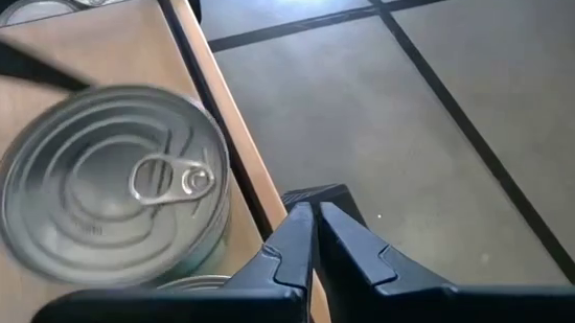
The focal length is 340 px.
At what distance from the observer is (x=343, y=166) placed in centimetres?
129.7

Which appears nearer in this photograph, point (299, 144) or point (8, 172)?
point (8, 172)

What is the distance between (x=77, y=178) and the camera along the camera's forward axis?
0.131 m

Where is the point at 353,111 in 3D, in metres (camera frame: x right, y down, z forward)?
(0.279, -0.211, 1.427)

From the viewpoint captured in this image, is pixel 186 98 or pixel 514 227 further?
pixel 514 227

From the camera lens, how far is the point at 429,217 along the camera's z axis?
4.034 feet

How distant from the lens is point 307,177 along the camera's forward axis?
49.72 inches

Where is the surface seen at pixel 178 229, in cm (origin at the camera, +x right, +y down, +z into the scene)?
(-4.0, 2.5, 12.5)

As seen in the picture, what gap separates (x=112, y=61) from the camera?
0.760ft

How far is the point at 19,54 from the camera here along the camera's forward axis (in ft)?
0.435

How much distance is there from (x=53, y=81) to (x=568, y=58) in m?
2.221

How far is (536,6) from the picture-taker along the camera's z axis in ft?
6.097

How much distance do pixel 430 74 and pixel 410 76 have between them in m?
0.101

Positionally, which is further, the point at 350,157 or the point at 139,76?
the point at 350,157

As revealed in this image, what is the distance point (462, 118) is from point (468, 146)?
14.1cm

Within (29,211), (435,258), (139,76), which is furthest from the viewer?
(435,258)

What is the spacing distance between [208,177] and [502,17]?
2.176 meters

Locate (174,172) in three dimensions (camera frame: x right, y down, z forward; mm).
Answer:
(-45, 5, 136)

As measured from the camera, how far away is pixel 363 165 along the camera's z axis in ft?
4.287

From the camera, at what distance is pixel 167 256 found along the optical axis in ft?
0.394

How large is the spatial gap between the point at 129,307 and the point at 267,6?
6.044 feet

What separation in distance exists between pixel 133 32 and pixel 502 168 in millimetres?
1485

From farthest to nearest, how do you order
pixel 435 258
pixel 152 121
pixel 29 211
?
pixel 435 258, pixel 152 121, pixel 29 211
